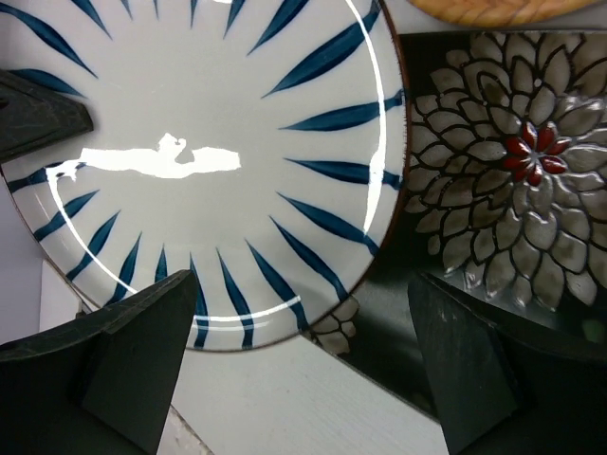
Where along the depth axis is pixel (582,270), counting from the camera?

6.3 inches

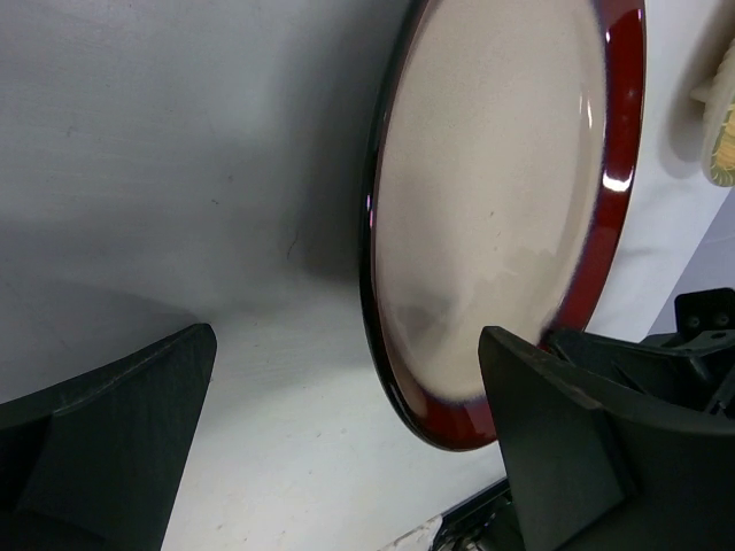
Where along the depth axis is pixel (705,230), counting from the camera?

20.0 inches

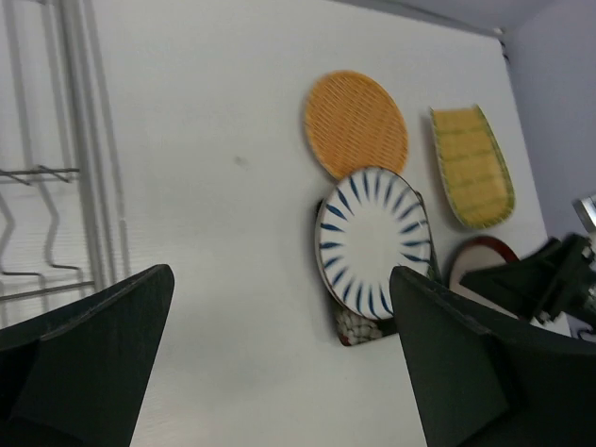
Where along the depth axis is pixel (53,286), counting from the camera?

13.4 inches

